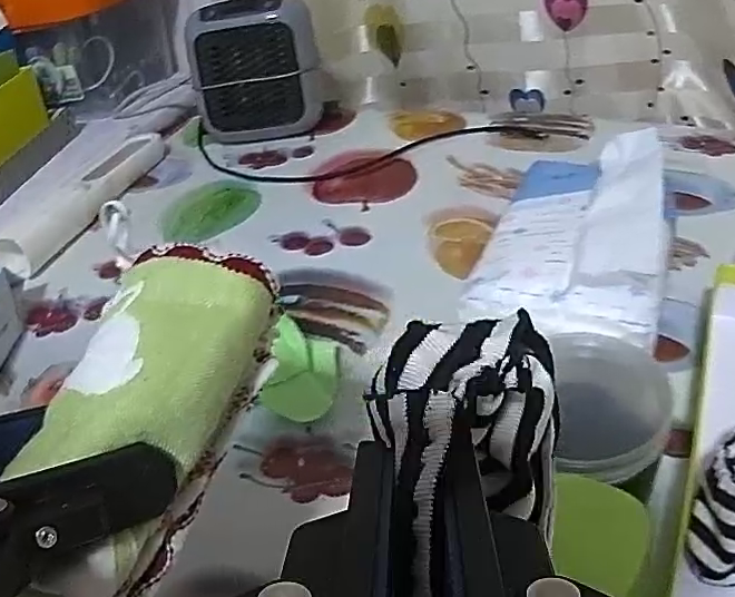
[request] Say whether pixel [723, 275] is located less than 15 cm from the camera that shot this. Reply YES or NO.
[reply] NO
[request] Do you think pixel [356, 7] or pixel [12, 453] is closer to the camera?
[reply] pixel [12, 453]
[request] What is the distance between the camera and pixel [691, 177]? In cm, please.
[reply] 46.9
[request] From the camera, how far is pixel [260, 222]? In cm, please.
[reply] 50.2
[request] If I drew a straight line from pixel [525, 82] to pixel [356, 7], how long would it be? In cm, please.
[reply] 20.0
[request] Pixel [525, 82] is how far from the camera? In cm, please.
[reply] 66.7
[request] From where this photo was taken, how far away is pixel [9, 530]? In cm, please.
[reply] 11.7
